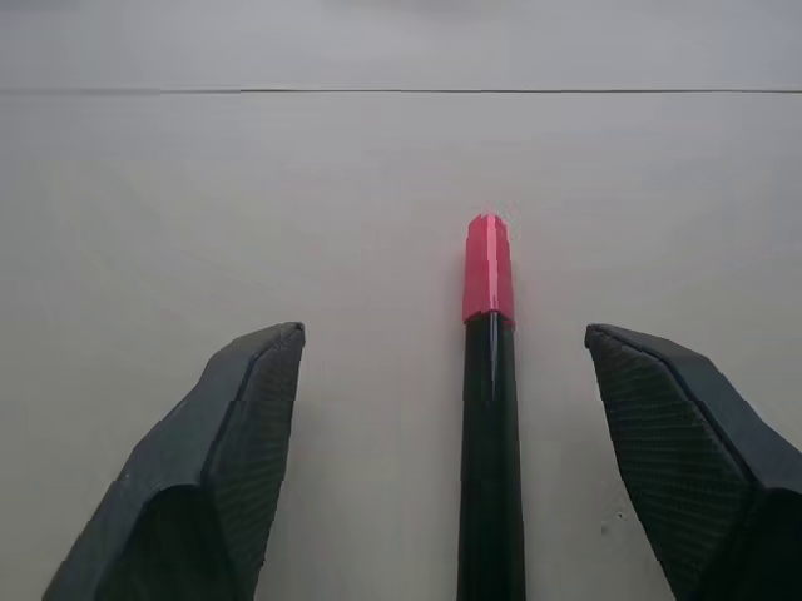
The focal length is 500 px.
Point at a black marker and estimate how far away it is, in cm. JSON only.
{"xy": [488, 477], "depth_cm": 9.1}
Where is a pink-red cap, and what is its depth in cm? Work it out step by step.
Location: (485, 269)
Opposite edges: (465, 268), (510, 268)
Apparent size = 510 − 465 = 45 px
True size ≈ 1.1 cm
Depth = focal length × true size ÷ apparent size = 500 × 1.1 ÷ 45 = 12.2 cm
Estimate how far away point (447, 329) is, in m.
0.123
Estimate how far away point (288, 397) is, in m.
0.091
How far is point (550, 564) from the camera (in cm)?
8.9
